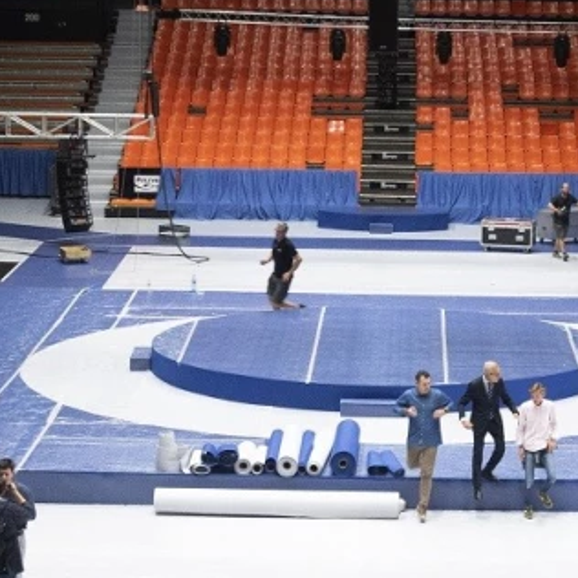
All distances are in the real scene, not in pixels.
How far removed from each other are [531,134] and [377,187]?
319 cm

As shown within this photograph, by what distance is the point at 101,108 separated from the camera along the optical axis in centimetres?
3880

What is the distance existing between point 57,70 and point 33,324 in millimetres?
13174

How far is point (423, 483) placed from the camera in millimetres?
19817

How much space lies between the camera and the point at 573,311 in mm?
28682

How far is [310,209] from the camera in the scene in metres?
36.5

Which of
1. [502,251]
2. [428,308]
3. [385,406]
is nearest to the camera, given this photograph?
[385,406]

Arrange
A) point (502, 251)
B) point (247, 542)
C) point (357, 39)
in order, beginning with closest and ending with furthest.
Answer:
point (247, 542), point (502, 251), point (357, 39)

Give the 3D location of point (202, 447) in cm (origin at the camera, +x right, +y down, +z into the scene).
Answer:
(-83, 152, 2112)

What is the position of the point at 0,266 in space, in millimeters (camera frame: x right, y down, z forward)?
(-4118, -321, 31822)

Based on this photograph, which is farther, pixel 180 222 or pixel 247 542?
pixel 180 222

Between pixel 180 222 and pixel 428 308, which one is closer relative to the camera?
pixel 428 308

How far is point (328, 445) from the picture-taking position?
20.9 metres

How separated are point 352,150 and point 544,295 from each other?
8356 mm

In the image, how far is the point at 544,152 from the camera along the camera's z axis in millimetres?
37218

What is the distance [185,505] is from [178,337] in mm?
5897

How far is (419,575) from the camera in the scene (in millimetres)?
18251

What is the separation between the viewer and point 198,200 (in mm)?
36451

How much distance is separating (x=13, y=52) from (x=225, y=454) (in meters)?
21.3

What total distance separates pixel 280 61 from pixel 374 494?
21.2 metres

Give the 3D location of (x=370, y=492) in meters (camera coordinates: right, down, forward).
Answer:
(0.75, 1.88, 20.16)

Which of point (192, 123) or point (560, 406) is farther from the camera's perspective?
point (192, 123)

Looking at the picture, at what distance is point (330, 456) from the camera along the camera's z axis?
67.3 feet
